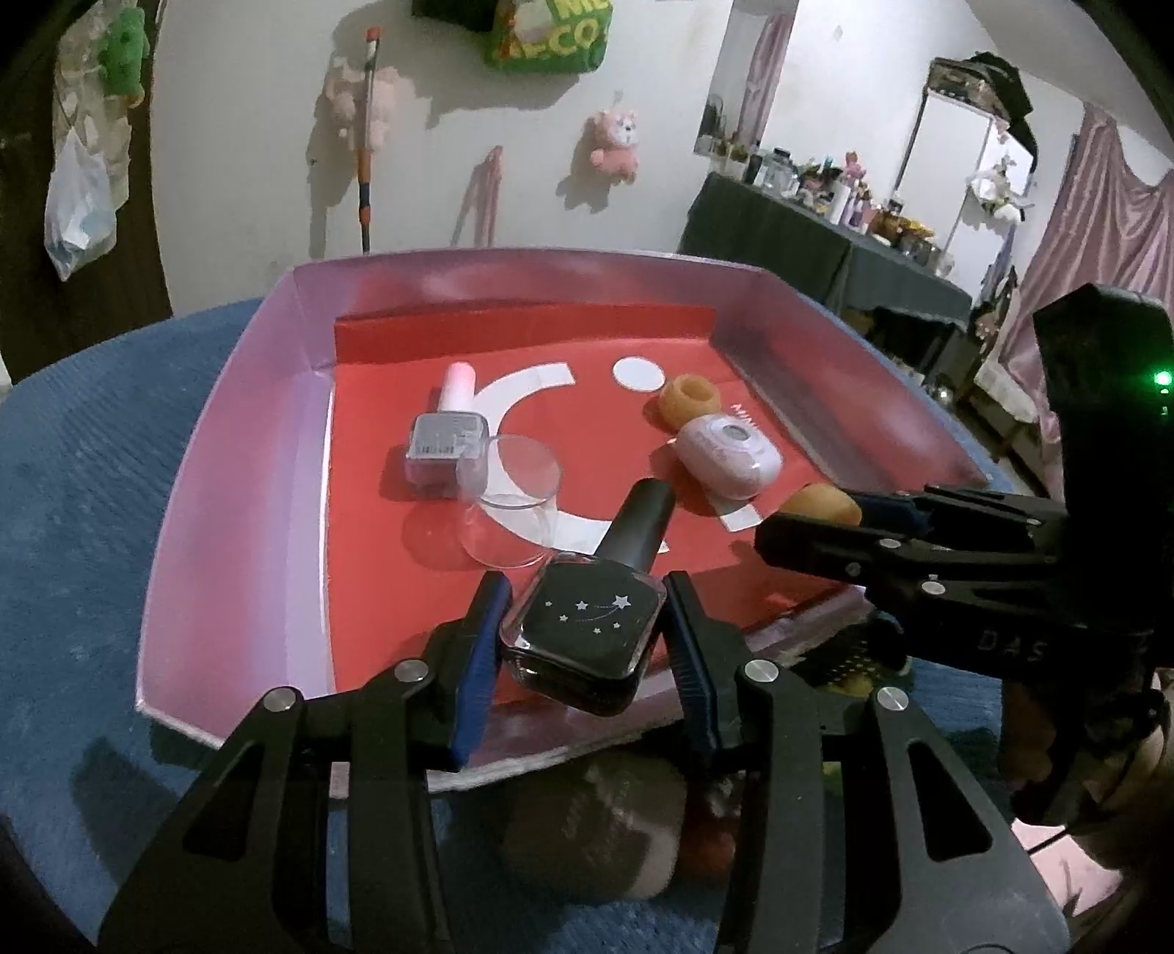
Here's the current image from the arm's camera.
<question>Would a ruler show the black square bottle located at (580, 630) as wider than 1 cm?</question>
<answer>Yes</answer>
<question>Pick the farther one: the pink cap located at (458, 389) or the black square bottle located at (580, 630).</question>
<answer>The pink cap</answer>
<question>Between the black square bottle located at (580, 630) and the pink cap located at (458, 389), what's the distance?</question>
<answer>15.0 cm</answer>
